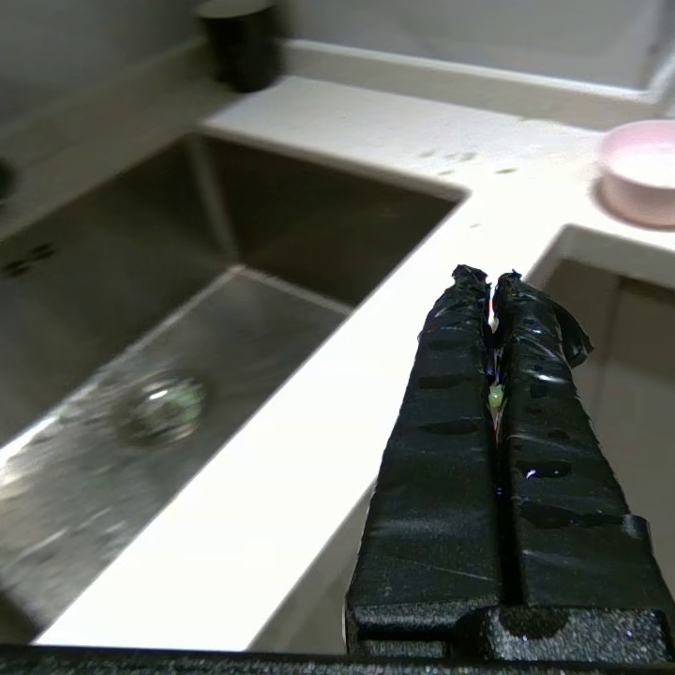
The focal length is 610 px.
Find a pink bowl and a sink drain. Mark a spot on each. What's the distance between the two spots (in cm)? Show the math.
Pink bowl: pixel (668, 157), depth ≈ 58.1 cm
Sink drain: pixel (164, 409), depth ≈ 70.9 cm
Offset across the image ≈ 59.1 cm
Depth offset = 70.9 - 58.1 = 12.8 cm
Distance = √(offset across the image² + depth offset²) = √(59.1² + 12.8²) = 60.5 cm
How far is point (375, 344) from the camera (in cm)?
44.7
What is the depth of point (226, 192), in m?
0.802
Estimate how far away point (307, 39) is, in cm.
80.1
